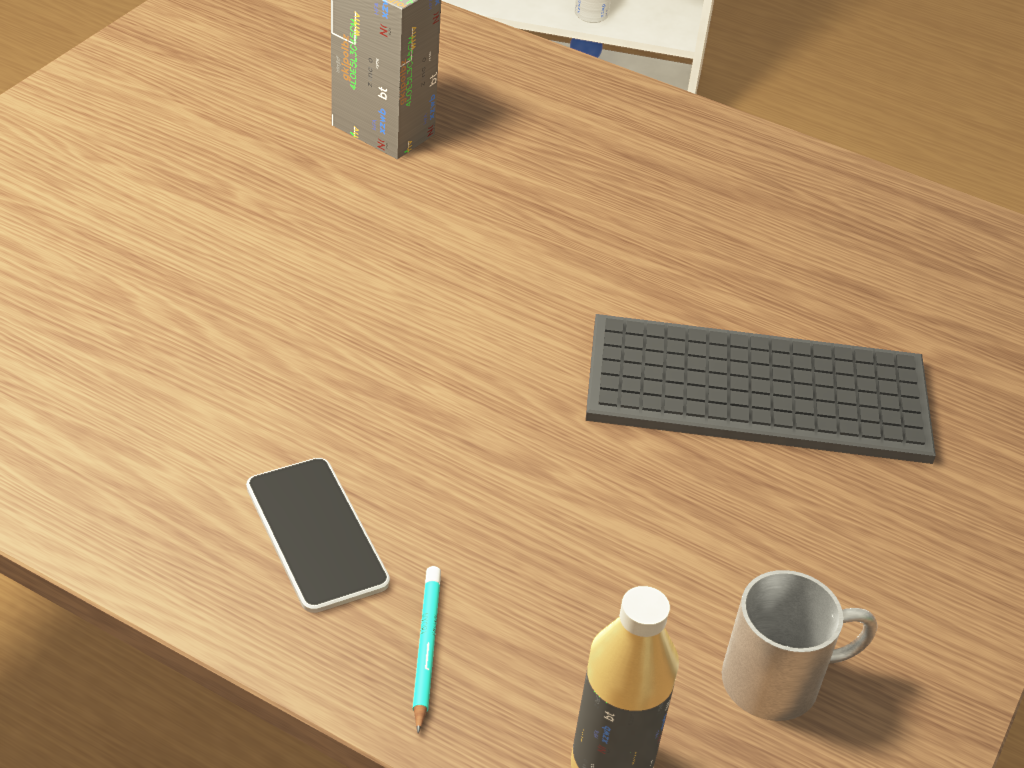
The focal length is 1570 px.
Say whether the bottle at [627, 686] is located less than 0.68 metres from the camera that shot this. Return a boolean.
False
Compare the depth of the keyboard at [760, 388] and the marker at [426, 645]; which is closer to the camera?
The marker.
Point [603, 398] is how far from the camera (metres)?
1.35 metres.
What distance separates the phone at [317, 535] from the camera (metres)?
1.23 metres.
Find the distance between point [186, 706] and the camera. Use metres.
2.04 metres.
